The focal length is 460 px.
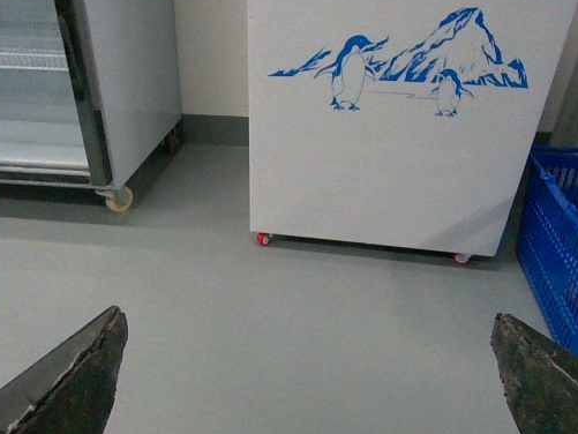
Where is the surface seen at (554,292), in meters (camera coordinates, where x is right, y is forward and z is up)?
(0.438, 0.773, -0.125)

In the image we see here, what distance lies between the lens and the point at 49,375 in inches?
2.86

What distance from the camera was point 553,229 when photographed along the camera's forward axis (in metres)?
0.78

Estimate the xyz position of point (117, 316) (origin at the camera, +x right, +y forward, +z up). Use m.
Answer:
(-0.036, 0.093, -0.021)

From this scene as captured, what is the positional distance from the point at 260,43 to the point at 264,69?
0.04 meters

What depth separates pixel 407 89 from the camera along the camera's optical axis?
2.509 ft

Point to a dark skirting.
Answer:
[212, 129]

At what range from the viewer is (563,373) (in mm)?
80

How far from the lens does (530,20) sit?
2.266 ft

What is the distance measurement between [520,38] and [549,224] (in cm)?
30.7

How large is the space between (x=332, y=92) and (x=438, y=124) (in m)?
0.19

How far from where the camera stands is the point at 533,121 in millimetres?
767

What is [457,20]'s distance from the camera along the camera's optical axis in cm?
70.3

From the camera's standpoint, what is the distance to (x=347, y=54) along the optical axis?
2.455 ft

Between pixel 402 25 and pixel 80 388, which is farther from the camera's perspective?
pixel 402 25

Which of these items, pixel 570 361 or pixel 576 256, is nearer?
pixel 570 361

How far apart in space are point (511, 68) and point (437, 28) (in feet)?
0.43

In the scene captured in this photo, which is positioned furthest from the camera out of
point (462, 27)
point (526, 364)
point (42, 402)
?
point (462, 27)
